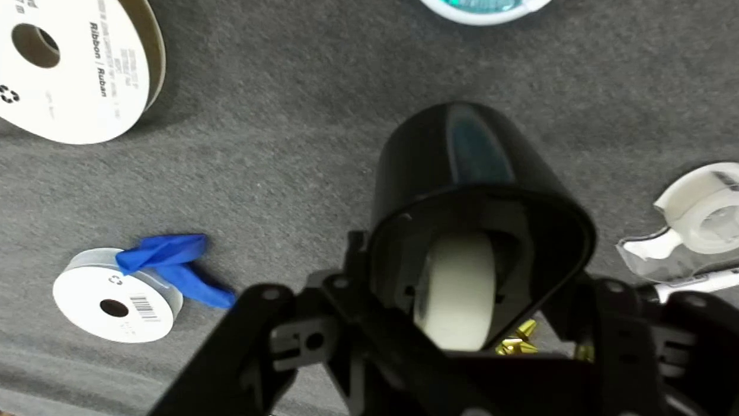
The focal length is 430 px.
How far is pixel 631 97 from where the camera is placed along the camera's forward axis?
0.733ft

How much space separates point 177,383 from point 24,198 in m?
0.271

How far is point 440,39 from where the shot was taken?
0.688 feet

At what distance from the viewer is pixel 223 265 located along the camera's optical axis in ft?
1.023

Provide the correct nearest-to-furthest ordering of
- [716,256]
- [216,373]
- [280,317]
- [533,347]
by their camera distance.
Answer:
1. [216,373]
2. [280,317]
3. [716,256]
4. [533,347]

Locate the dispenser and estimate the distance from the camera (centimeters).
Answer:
(443, 148), 14.0 centimeters

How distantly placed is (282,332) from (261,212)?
0.604ft

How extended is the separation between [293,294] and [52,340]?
1.219 ft

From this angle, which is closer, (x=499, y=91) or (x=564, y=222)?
(x=564, y=222)

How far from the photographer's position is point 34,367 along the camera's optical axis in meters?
0.399

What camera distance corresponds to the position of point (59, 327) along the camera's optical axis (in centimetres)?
36.3

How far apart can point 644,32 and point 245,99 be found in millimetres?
199

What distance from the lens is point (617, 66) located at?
214 millimetres

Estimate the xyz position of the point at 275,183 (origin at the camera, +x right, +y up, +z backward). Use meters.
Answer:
(-0.058, 0.015, -0.266)

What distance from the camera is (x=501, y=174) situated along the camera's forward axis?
4.83 inches

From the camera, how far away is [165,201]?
278mm

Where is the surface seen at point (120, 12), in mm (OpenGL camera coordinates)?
(-109, 85, -192)

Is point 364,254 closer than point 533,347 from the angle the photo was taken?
Yes
